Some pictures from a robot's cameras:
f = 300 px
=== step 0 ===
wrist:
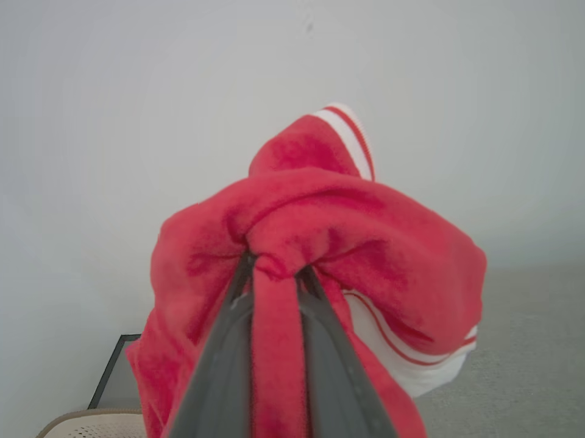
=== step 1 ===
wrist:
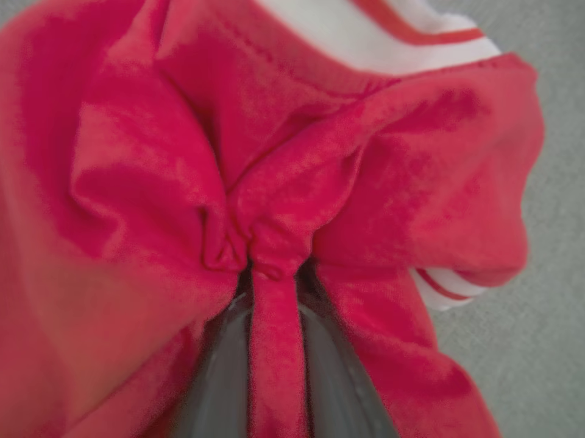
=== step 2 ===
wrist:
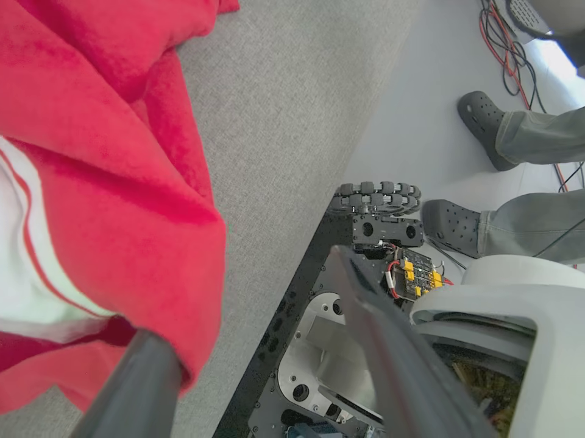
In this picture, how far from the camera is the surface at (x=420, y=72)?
79.9 centimeters.
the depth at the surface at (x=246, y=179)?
21.9 centimeters.
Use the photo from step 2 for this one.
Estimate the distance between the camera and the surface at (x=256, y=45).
22.2 centimeters.
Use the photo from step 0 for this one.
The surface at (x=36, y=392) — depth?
52.1 centimeters.
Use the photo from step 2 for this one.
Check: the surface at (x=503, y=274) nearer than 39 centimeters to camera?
Yes.
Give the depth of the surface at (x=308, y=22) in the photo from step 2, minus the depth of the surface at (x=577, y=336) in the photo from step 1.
10.6 centimeters.
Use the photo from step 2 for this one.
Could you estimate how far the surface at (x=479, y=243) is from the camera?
77.2 centimeters.
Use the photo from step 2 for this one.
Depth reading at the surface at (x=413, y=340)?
6.9 centimeters.
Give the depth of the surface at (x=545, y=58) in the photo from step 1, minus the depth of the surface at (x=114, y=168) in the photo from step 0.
-31.4 centimeters.
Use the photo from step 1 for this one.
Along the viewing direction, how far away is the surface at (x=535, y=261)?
13.9 centimeters.
